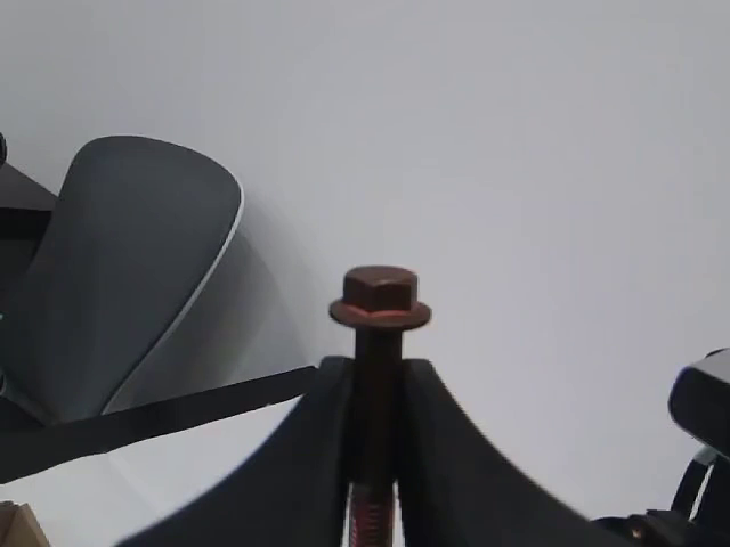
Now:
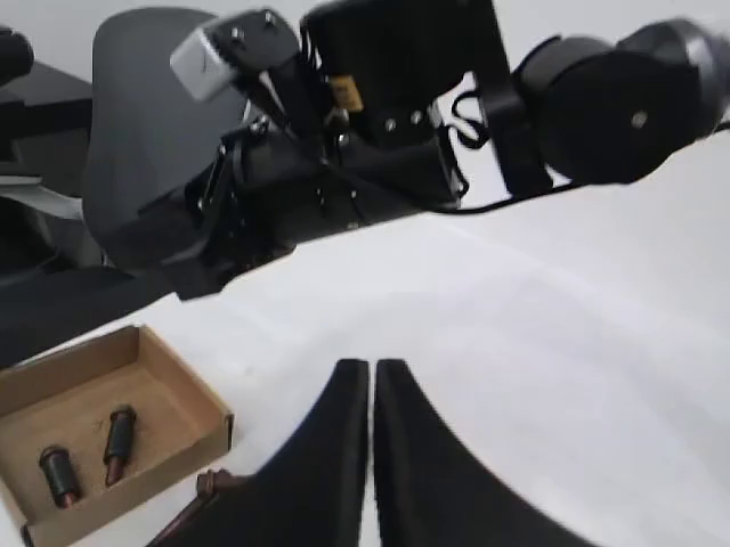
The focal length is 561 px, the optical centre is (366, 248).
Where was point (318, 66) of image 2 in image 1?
moved
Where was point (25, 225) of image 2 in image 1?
out of view
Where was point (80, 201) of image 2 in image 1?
[1, 318]
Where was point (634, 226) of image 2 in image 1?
[613, 459]
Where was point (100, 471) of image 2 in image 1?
out of view
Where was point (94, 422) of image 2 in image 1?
out of view
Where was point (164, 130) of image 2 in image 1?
[121, 260]
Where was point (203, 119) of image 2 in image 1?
[167, 256]
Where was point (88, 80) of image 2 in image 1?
[54, 192]
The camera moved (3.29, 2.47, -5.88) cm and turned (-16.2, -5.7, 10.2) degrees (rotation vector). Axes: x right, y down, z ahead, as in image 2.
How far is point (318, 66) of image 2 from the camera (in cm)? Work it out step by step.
Match in image 1: it moved, so can't triangulate
Depth by eye ≈ 25.1 cm
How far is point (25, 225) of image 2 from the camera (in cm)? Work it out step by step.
Match in image 1: out of view, so can't triangulate
Depth by eye ≈ 193.0 cm
